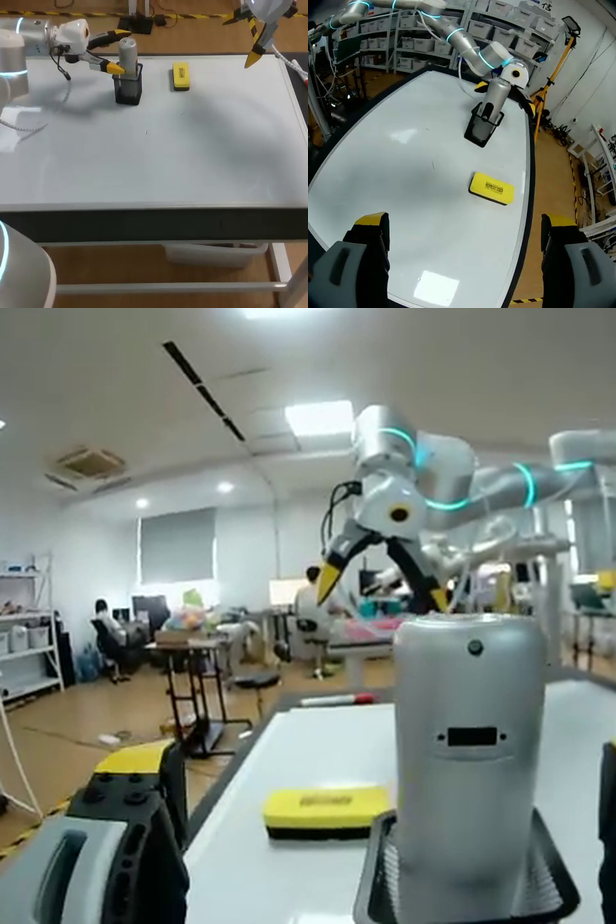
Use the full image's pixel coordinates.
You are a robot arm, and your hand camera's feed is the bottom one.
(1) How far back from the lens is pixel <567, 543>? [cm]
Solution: 170
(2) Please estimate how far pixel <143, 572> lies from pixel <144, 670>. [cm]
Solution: 144
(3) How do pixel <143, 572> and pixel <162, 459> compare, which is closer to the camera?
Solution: pixel <162, 459>
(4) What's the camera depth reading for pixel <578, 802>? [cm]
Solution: 22
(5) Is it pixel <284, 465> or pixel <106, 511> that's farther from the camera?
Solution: pixel <106, 511>
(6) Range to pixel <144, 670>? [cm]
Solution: 509
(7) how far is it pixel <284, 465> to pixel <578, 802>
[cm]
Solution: 423
